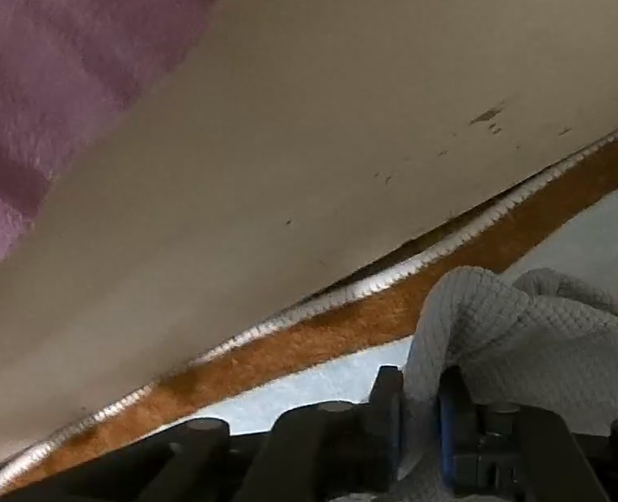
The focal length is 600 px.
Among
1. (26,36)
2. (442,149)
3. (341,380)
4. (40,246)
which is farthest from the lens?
(341,380)

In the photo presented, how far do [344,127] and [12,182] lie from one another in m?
0.080

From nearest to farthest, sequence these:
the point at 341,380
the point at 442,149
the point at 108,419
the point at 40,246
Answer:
the point at 40,246 < the point at 442,149 < the point at 341,380 < the point at 108,419

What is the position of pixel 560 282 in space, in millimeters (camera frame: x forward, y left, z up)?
(167, -74, -9)

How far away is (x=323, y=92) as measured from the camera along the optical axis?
137 millimetres

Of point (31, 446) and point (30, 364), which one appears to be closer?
point (30, 364)

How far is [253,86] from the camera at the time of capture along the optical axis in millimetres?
129

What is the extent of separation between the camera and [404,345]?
7.51 inches

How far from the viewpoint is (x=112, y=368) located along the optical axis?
0.671 ft

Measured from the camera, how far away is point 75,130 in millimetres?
110

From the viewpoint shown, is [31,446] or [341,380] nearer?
[341,380]

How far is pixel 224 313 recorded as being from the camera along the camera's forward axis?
0.198 meters

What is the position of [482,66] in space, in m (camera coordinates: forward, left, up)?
(0.145, -0.043, 0.047)

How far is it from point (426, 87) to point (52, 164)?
91 millimetres

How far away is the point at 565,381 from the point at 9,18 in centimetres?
13.9

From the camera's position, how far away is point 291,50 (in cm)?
12.4

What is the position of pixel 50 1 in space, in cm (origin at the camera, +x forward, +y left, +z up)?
(8.9, 4.5, 4.1)

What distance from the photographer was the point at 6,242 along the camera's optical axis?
127 mm

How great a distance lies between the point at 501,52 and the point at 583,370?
0.082 m

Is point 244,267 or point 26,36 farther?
point 244,267

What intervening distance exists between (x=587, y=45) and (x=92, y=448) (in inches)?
9.17

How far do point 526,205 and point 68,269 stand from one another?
143 mm

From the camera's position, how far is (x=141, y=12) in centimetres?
9.4
